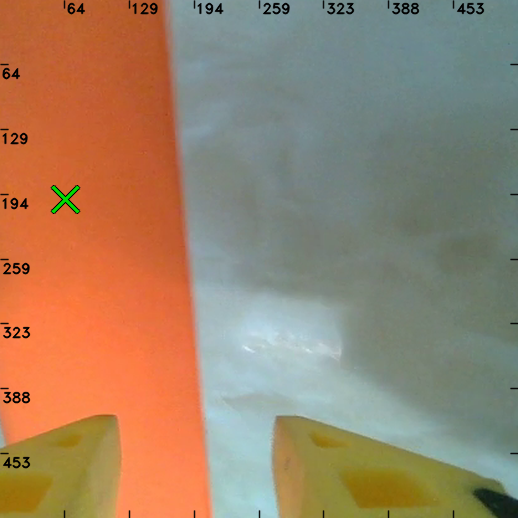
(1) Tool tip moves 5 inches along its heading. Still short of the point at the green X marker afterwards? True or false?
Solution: false
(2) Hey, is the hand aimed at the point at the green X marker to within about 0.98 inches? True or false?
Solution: false
